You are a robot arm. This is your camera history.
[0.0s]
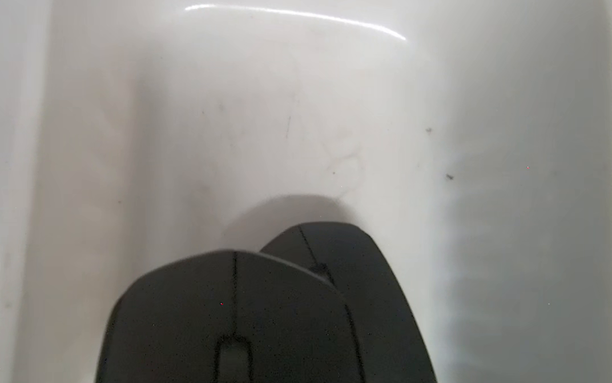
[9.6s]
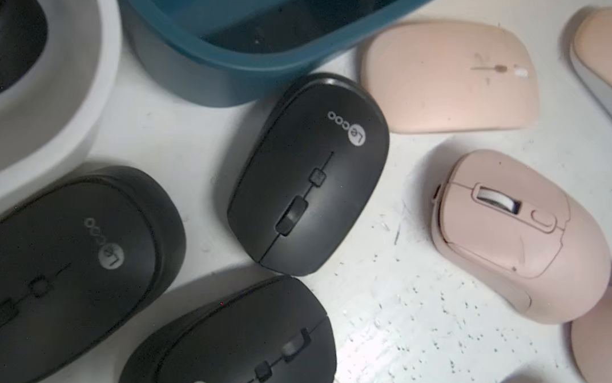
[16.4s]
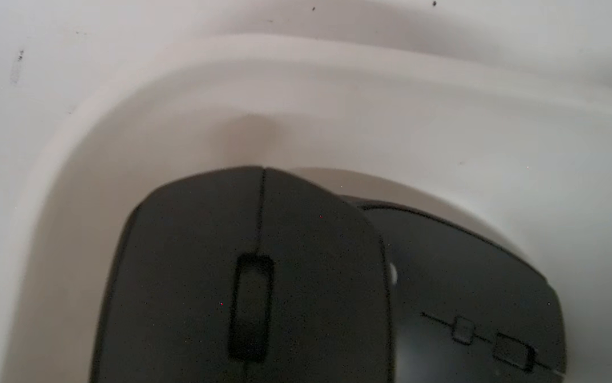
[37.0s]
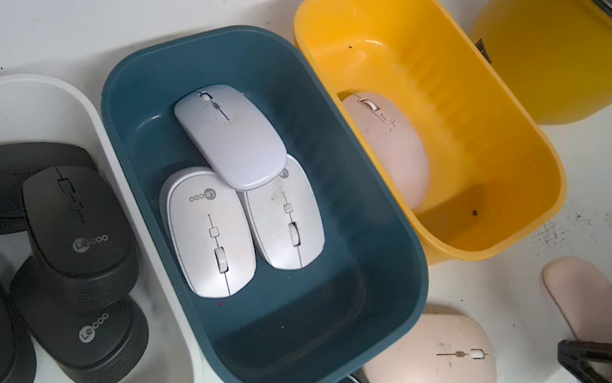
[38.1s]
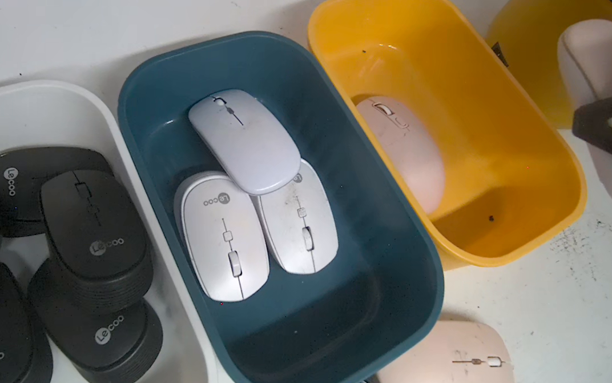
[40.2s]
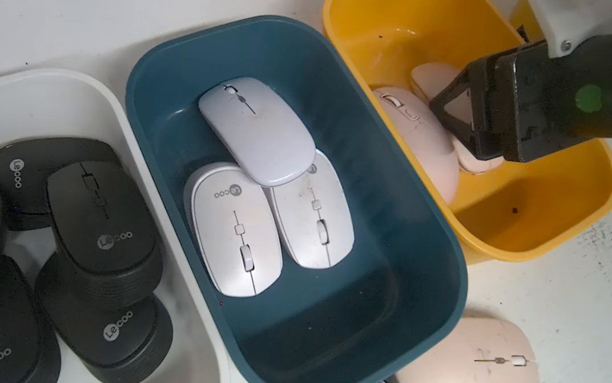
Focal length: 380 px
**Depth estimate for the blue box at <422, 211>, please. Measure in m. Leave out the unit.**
0.288

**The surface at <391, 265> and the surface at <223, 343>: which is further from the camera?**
surface at <391, 265>

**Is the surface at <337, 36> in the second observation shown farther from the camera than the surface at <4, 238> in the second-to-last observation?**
No

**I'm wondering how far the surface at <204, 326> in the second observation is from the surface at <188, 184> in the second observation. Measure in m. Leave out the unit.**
0.064

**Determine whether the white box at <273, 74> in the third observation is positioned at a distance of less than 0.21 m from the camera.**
Yes

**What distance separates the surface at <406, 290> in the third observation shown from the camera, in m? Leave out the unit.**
0.113

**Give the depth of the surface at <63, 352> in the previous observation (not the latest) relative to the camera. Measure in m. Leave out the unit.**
0.208

